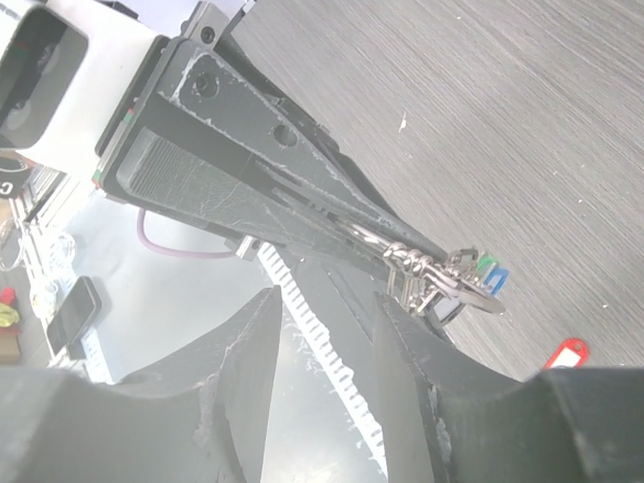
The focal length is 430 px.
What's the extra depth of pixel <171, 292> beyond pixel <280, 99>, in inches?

About 17.5 inches.

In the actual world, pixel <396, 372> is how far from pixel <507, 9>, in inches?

About 18.5 inches.

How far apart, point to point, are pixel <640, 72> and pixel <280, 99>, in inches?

About 14.2 inches.

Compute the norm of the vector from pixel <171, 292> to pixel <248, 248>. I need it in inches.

About 18.0 inches.

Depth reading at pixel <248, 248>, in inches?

About 8.5 inches.

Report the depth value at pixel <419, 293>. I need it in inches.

About 6.6 inches.

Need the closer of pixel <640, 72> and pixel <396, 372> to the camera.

Pixel <396, 372>.

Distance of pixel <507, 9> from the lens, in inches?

About 17.3 inches.

